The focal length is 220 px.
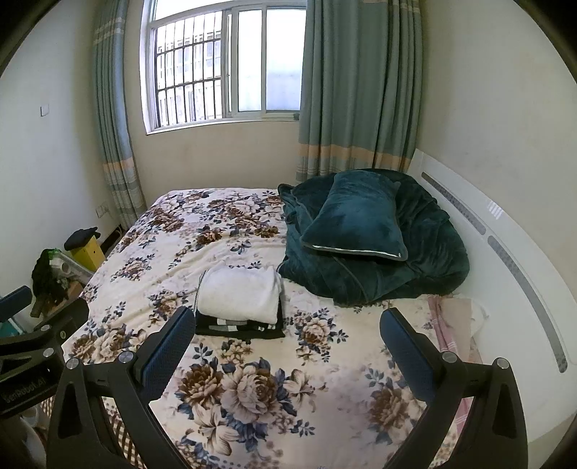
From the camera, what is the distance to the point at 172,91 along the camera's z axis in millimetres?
1500

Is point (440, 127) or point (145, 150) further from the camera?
point (145, 150)

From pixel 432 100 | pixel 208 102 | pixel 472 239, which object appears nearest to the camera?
pixel 472 239

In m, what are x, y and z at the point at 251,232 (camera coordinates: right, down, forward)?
(-0.201, -0.058, 1.181)

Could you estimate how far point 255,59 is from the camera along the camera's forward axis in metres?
1.325

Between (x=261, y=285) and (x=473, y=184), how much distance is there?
1.096 metres

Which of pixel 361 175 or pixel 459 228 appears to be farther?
pixel 361 175

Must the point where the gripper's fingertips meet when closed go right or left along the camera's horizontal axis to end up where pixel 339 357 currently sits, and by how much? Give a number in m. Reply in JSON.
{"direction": "right", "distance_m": 0.172}

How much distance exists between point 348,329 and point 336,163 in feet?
4.317

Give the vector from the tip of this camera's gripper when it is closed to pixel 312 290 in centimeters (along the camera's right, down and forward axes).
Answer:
(9.3, 15.5, 75.8)

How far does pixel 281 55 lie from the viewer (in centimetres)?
130.0

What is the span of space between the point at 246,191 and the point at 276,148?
43.9cm

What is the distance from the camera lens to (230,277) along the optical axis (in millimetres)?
813

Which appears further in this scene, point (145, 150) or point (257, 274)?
point (145, 150)

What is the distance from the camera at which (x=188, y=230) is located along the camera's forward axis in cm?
118.5

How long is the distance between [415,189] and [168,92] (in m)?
2.195

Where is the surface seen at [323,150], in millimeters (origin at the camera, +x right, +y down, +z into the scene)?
(264, -709, 1591)

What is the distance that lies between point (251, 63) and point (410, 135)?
141.7cm

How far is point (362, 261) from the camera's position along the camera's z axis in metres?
0.837

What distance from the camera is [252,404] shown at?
54.1cm

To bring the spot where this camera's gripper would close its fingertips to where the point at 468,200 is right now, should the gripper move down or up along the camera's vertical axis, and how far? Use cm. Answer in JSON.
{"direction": "up", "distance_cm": 24.4}

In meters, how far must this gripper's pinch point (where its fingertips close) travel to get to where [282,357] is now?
0.647

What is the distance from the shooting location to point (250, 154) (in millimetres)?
1684

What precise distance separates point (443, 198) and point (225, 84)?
5.973ft

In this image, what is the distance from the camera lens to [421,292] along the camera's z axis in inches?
33.90

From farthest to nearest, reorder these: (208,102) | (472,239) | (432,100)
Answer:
1. (208,102)
2. (432,100)
3. (472,239)

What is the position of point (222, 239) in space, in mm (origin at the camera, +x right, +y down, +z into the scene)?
(-348, -21, 1134)
